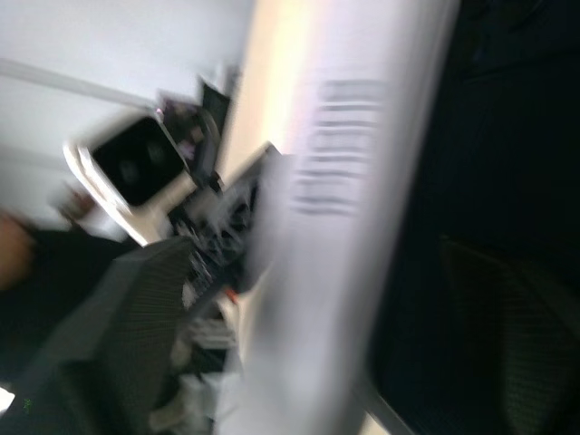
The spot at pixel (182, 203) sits 188 millimeters from the camera.
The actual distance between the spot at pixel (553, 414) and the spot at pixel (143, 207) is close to 178 millimeters.
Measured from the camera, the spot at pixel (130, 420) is 66 millimeters away.
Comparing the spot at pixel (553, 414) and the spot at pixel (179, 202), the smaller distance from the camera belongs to the spot at pixel (553, 414).
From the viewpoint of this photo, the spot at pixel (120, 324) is 62 millimeters away.
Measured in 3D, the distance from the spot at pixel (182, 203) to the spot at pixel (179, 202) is 2 millimeters.
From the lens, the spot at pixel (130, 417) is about 65 millimeters away.
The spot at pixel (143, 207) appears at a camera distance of 186 millimeters.
